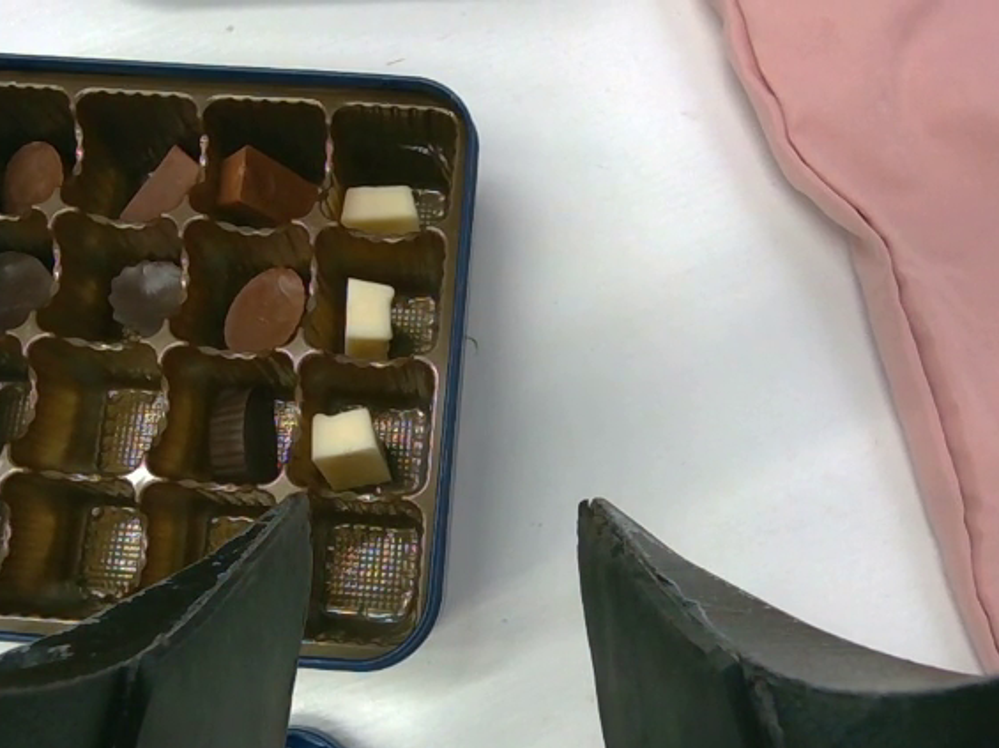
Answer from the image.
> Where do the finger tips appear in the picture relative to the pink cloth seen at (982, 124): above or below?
Below.
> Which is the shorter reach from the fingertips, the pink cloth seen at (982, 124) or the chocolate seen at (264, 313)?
The chocolate.
